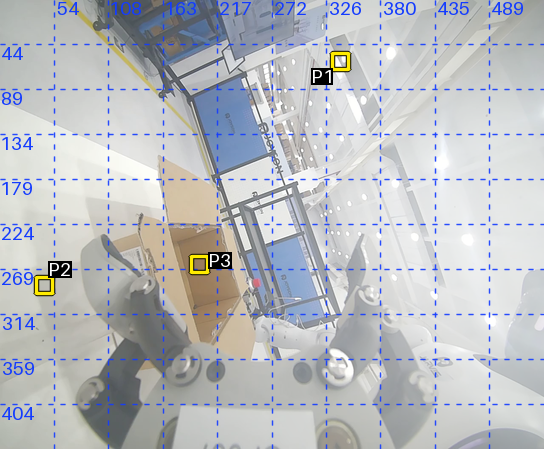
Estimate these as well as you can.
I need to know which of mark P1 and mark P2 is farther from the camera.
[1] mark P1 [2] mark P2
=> 1
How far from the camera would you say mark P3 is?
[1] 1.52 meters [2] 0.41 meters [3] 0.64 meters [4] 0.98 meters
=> 3
